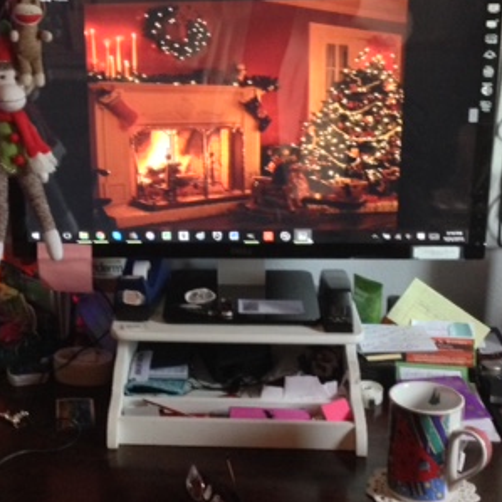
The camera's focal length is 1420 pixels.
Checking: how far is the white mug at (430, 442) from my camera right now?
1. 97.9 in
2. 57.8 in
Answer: 2.
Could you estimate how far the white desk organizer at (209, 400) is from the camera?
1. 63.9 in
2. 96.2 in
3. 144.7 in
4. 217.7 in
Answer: 1.
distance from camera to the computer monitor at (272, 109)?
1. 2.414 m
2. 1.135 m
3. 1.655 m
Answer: 3.
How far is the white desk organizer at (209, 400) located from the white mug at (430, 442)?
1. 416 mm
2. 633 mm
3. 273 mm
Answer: 3.
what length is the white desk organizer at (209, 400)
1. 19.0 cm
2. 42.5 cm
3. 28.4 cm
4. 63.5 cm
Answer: 3.
